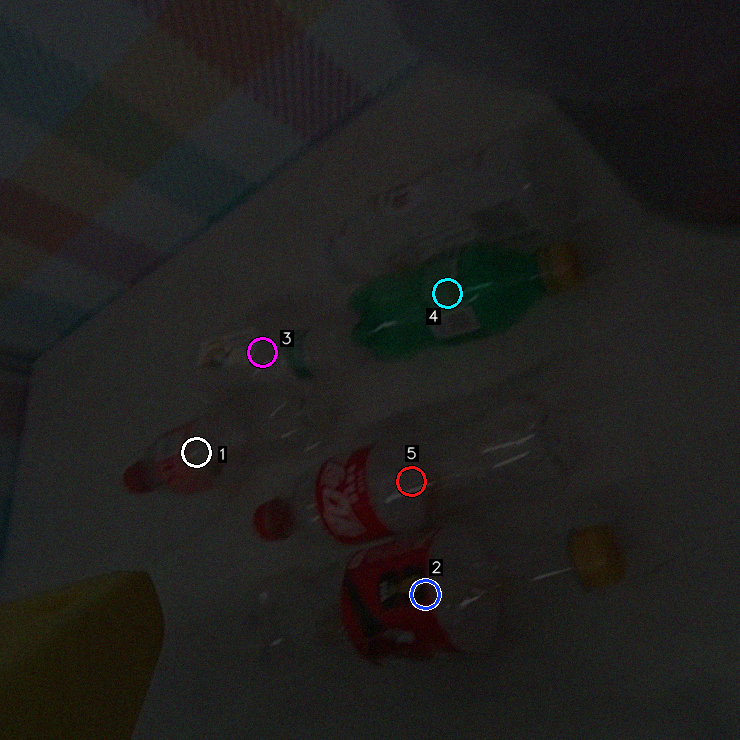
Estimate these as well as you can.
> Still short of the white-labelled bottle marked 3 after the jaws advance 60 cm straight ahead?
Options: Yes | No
No
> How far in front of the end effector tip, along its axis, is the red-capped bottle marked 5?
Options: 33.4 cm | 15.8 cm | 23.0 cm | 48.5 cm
23.0 cm
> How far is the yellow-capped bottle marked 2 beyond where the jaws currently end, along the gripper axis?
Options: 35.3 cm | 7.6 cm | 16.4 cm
16.4 cm
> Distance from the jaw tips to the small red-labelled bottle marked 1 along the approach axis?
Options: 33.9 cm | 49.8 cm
33.9 cm
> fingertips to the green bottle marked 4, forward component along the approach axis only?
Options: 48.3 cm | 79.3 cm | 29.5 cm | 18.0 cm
29.5 cm
